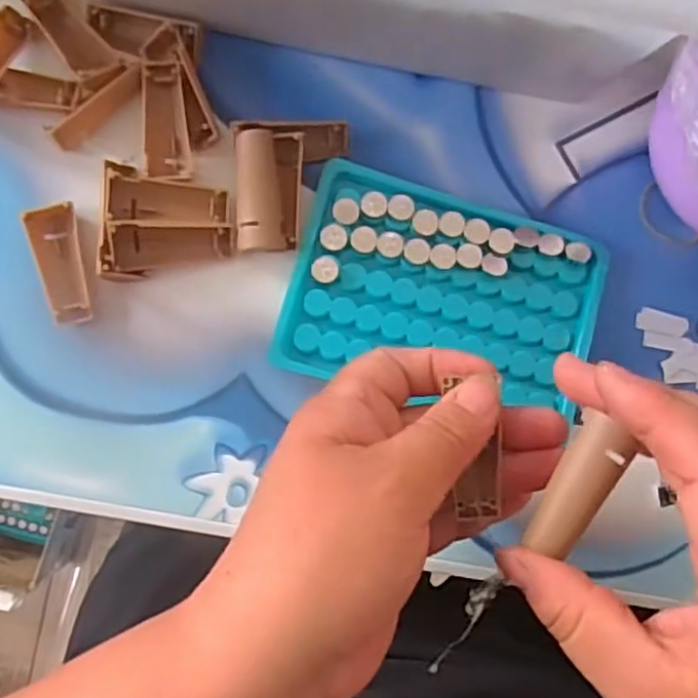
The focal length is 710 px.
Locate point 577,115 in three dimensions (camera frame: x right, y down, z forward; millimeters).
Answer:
(105, -107, 326)

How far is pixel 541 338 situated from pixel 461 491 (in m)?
0.095

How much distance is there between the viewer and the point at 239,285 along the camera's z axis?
1.006 ft

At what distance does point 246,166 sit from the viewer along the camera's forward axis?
297 mm

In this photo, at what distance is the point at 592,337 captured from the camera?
1.019 feet

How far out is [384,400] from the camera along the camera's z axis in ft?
0.797

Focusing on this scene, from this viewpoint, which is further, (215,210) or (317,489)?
(215,210)

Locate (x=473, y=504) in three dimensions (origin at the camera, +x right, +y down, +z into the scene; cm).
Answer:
(4.3, 5.3, 24.3)

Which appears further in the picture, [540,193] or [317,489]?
[540,193]

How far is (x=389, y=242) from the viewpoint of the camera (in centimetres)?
30.5

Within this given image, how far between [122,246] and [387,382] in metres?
0.131

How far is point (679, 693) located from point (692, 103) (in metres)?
0.198

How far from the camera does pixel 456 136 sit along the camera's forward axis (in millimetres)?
322

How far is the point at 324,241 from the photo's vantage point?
0.304m

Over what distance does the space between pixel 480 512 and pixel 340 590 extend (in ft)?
0.239

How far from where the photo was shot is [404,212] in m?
0.305

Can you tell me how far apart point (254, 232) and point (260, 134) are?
0.135 ft

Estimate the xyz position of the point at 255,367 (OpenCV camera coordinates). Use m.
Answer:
(-0.041, 0.008, 0.306)

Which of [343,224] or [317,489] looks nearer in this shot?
[317,489]

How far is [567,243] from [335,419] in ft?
0.490

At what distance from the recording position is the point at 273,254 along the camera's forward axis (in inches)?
12.03
